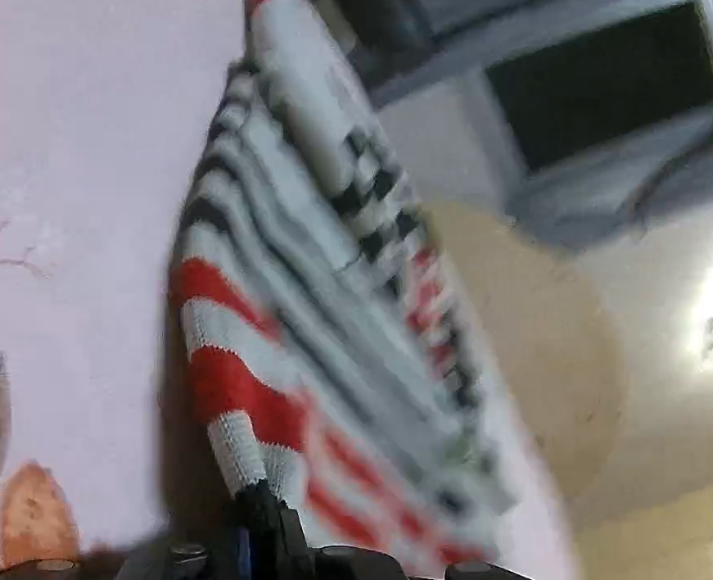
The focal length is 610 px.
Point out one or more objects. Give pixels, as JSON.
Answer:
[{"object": "small garment", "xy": [300, 267]}]

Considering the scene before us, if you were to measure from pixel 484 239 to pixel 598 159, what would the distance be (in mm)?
520

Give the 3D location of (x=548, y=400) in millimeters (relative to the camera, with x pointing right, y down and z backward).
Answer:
(803, 429, -2408)

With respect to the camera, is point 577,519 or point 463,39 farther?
point 577,519

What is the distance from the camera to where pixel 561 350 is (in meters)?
2.262

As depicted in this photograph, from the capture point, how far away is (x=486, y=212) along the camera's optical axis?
6.672ft

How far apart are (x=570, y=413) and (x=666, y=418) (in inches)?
20.92

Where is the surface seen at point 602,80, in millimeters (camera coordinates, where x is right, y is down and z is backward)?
(819, -699, -1814)

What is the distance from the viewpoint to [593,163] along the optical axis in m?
1.992

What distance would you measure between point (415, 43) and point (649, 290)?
128.4 cm

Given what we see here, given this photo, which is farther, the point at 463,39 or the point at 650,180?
the point at 650,180

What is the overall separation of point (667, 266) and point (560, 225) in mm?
493

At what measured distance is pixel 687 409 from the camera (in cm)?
249.1

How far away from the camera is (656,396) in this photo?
8.003ft

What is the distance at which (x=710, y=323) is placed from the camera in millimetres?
2216

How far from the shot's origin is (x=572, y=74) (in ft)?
5.928

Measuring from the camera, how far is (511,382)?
7.700ft
